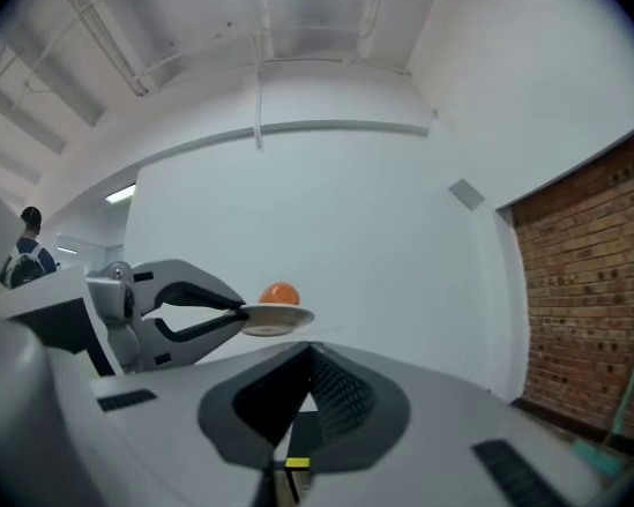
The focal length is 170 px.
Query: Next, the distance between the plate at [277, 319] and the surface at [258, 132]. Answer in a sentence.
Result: It comes to 121.6 cm.
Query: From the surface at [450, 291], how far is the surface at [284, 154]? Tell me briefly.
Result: Estimated: 127.9 cm.
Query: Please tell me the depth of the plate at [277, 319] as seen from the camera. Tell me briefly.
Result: Around 18.9 cm.
